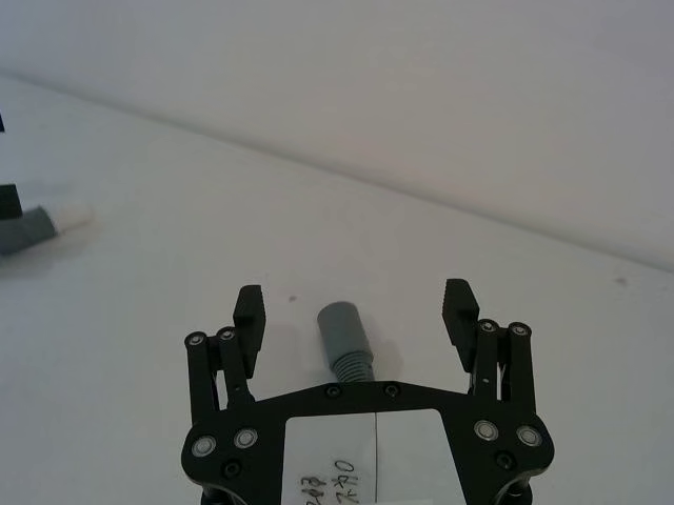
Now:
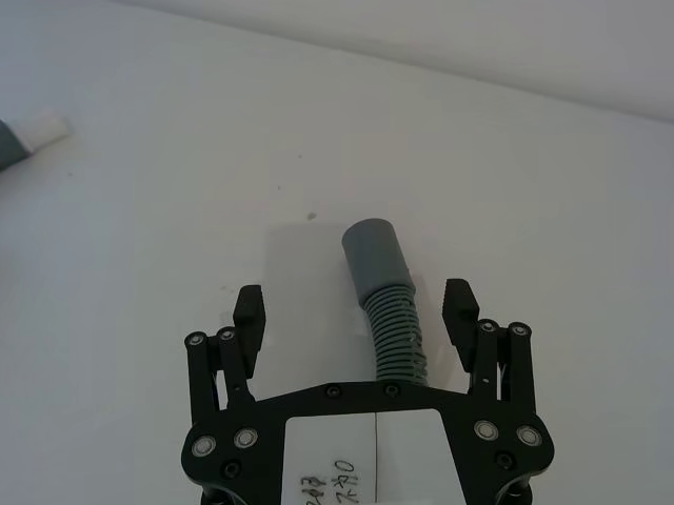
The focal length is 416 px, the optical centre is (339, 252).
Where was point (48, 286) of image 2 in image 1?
[67, 345]
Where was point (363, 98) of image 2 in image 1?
[337, 207]
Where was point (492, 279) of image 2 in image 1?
[434, 354]
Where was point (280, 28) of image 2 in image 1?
[272, 148]
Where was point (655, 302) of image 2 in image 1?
[558, 376]
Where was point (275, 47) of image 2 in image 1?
[267, 162]
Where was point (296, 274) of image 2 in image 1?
[278, 344]
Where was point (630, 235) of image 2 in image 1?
[540, 324]
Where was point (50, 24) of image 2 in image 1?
[82, 131]
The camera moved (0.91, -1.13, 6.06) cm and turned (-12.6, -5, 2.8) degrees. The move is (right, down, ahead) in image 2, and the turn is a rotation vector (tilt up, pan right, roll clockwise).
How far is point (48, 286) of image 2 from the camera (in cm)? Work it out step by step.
In image 1: (67, 345)
Lens distortion: small
With the camera's turn undone = (67, 345) rotated by (12.6, 5, -2.8) degrees = (125, 261)
Parallax in x = 125 − 48 = 77 px
Pixels from centre = 125 − 339 = -214 px
Depth = (focal length × move right − pixels from centre × move ahead) / parallax = (416 × 0.91 − (-214) × 6.06) / 77 = (378.56 − (-1296.84)) / 77 = 1675.4 / 77 = 21.8 cm
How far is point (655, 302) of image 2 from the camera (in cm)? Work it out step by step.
In image 1: (558, 376)
Lens distortion: small
With the camera's turn undone = (558, 376) rotated by (12.6, 5, -2.8) degrees = (601, 273)
Parallax in x = 601 − 655 = -54 px
Pixels from centre = 601 − 339 = 262 px
Depth = (focal length × move right − pixels from centre × move ahead) / parallax = (416 × 0.91 − 262 × 6.06) / (-54) = (378.56 − 1587.72) / (-54) = -1209.16 / (-54) = 22.4 cm
